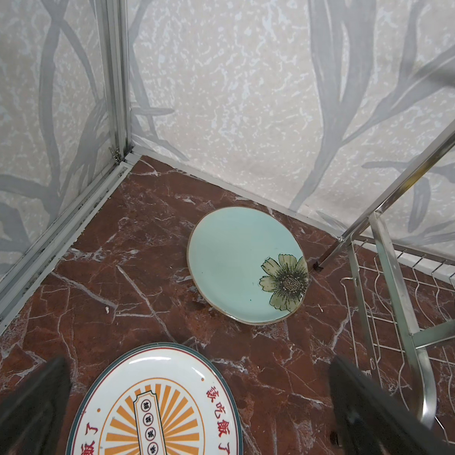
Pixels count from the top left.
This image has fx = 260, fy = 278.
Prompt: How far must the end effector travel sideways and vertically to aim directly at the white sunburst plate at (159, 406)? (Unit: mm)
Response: Left by 48 mm, then down by 218 mm

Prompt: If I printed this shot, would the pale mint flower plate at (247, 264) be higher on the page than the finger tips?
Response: Yes

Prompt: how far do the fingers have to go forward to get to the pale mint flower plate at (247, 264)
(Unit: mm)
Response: 288 mm

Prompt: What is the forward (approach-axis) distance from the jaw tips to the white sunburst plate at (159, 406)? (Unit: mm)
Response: 115 mm

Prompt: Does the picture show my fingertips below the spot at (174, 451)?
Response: No

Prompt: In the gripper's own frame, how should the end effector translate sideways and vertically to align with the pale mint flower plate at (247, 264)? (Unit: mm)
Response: Right by 79 mm, then down by 153 mm

